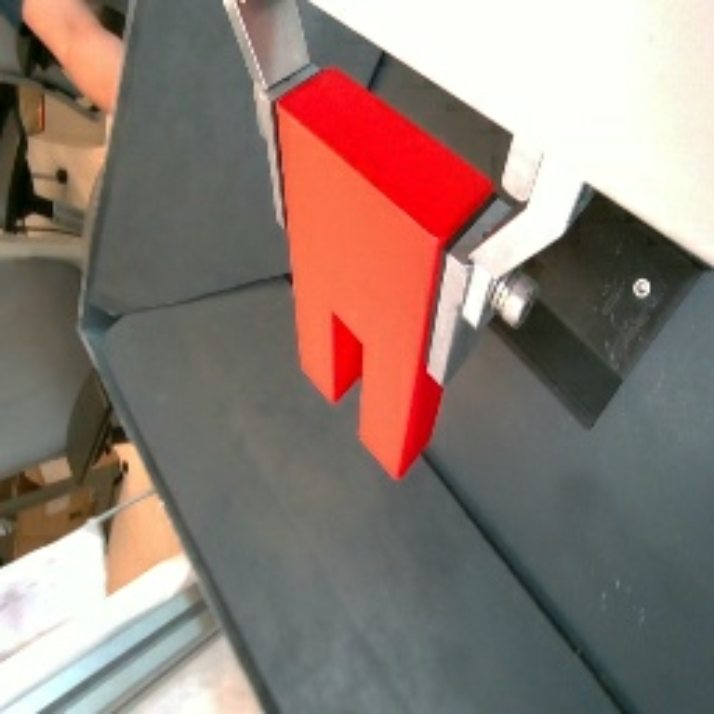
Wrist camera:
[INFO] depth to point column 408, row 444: 160 mm
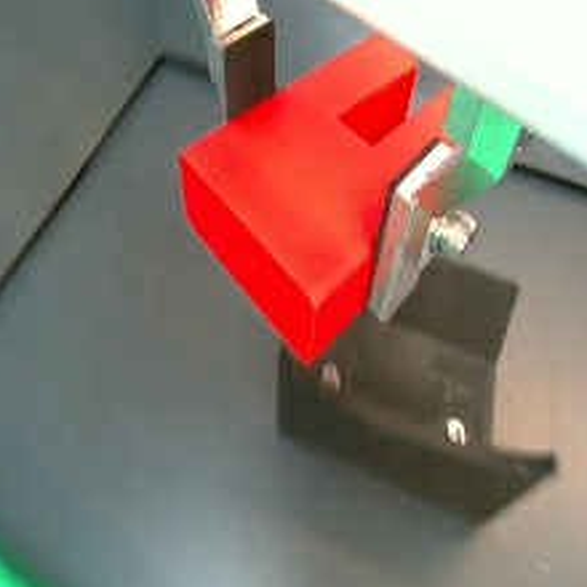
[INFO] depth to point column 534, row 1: 61 mm
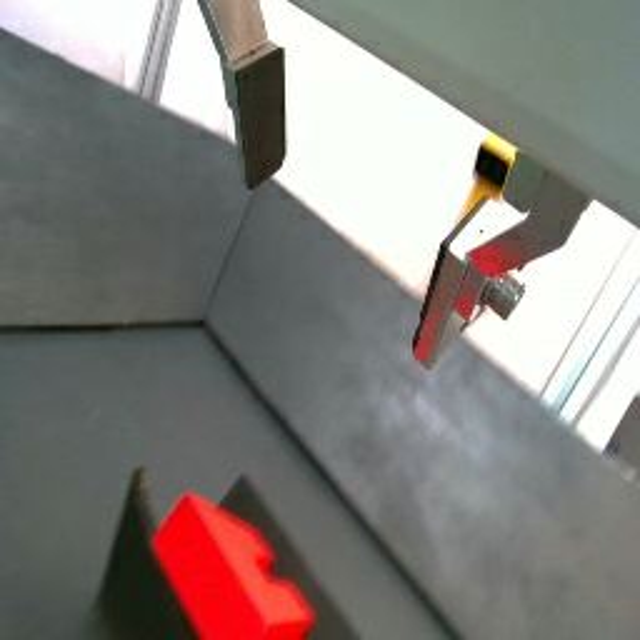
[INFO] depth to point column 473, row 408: 418 mm
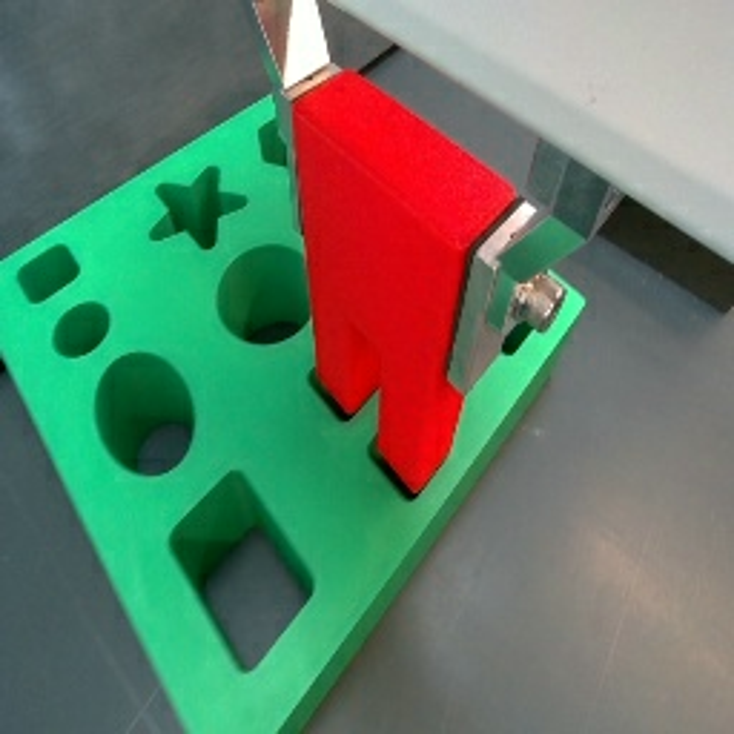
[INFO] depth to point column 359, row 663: 200 mm
